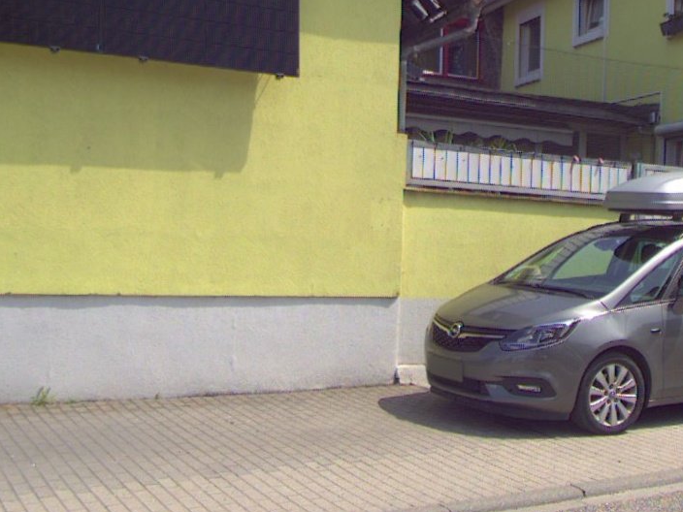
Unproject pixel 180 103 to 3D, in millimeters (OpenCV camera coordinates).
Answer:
(-1380, -1272, 8259)

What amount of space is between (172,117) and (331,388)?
2.77 metres

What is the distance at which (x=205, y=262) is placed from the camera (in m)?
8.43

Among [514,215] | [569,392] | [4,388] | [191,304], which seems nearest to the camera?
[569,392]

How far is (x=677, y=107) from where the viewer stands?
548 inches

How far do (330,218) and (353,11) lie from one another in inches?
74.3

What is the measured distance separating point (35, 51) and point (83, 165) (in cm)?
95

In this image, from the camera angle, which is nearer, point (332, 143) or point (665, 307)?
point (665, 307)

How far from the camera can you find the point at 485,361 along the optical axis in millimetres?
7488

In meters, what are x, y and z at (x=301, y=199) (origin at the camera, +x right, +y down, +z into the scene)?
(-0.36, -0.51, 8.75)

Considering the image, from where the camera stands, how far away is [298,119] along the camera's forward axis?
8726 mm

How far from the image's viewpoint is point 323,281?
8887mm

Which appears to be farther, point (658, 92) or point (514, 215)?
point (658, 92)

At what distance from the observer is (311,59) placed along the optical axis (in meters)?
8.75

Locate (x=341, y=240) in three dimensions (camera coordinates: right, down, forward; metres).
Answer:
(0.00, -0.15, 8.93)

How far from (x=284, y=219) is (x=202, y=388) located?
161cm

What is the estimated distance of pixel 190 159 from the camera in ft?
27.3

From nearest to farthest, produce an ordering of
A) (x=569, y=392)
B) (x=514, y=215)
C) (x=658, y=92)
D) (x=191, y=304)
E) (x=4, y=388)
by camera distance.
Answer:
(x=569, y=392), (x=4, y=388), (x=191, y=304), (x=514, y=215), (x=658, y=92)

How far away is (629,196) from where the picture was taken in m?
8.12

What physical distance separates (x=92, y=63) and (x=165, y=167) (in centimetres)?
101

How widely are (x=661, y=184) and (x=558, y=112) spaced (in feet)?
22.9

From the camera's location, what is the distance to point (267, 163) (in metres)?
8.63

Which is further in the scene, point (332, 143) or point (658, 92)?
point (658, 92)
